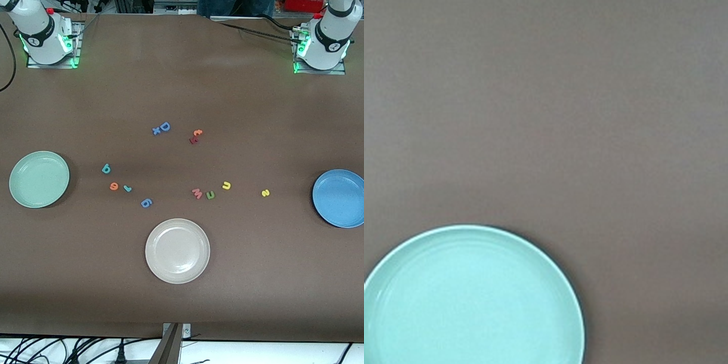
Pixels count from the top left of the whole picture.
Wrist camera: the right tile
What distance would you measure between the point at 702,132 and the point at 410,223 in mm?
263

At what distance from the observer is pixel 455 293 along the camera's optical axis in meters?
0.494

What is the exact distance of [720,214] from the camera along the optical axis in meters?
0.498

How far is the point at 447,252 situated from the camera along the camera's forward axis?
49.0 centimetres

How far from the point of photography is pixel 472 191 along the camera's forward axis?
0.495 metres

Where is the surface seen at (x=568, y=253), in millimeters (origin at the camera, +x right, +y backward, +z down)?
(20, -499, 63)

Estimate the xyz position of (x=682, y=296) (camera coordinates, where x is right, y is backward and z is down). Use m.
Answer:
(0.121, -0.502, 0.102)

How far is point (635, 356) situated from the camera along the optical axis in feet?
1.654

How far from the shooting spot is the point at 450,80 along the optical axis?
49.1 centimetres

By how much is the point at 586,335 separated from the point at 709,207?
0.156 meters

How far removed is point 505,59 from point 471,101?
45 mm

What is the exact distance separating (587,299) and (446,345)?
0.132 m

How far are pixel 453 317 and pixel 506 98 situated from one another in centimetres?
19.5

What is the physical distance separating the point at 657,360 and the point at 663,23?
293mm

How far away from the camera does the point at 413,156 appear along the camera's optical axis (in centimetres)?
49.4

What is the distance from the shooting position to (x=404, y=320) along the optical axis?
1.619ft

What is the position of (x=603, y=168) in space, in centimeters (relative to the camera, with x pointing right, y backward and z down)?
(4.9, -49.6, -1.1)

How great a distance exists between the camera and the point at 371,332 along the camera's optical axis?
19.05 inches
